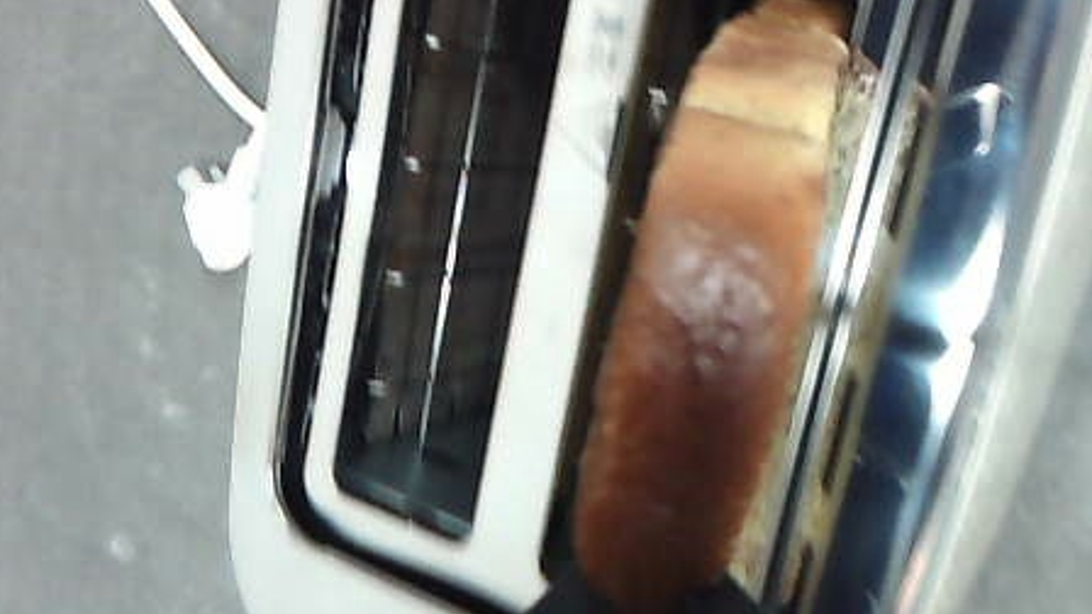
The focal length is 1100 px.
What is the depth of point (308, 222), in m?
0.233
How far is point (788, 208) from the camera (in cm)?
10.2
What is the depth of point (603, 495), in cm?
10.9
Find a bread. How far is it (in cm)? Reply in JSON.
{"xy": [693, 388], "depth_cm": 10.3}
